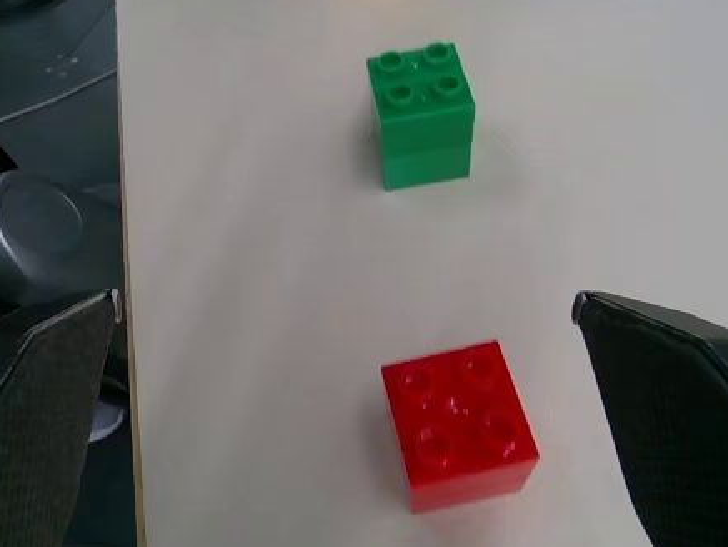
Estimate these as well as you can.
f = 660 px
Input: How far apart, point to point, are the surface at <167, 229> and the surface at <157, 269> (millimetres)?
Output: 17 mm.
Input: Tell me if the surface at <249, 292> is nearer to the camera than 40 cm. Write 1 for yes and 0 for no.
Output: 1
